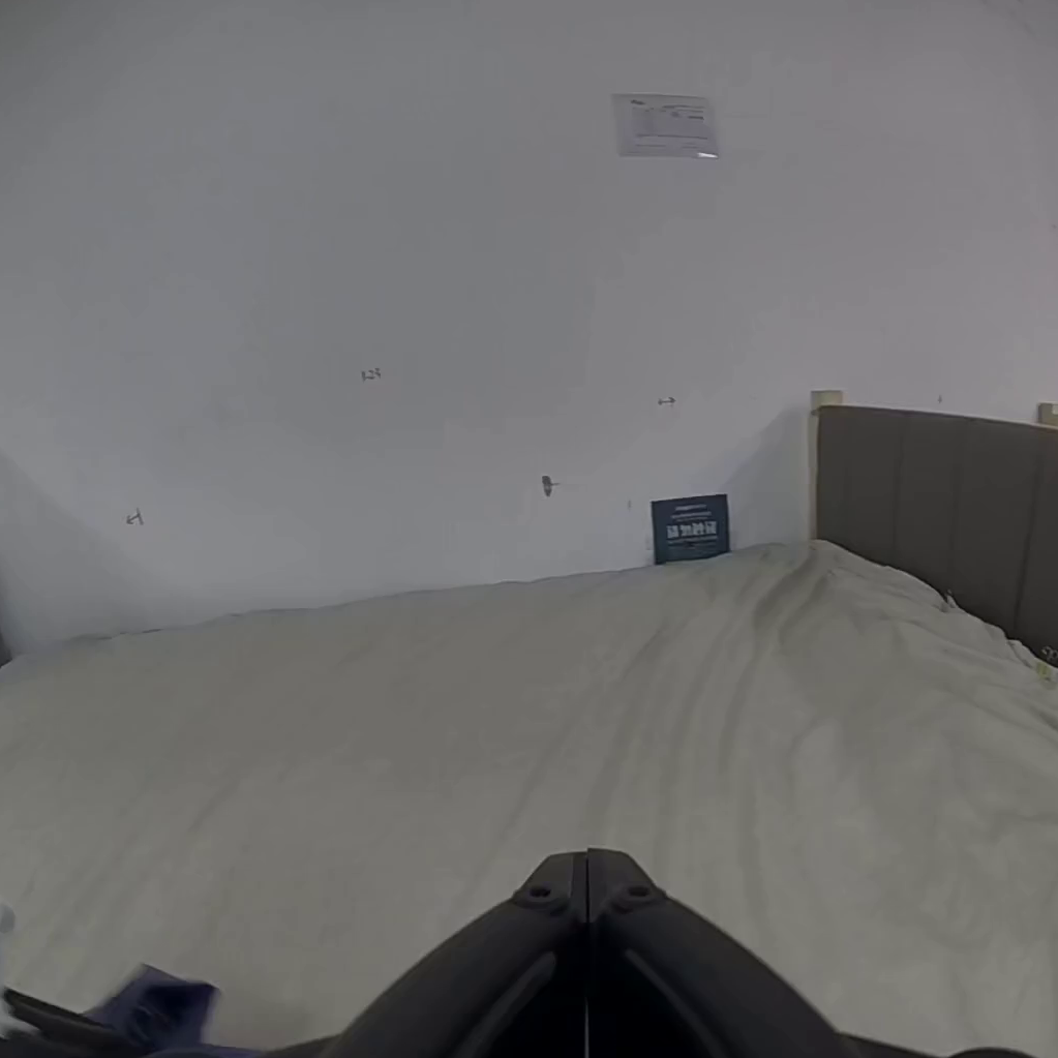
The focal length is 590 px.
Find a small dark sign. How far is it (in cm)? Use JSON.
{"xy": [689, 526], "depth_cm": 129.7}
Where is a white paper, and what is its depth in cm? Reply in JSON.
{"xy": [668, 126], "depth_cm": 97.7}
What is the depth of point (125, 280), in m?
0.927
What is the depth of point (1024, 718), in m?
0.500
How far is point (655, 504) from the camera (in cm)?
127.0
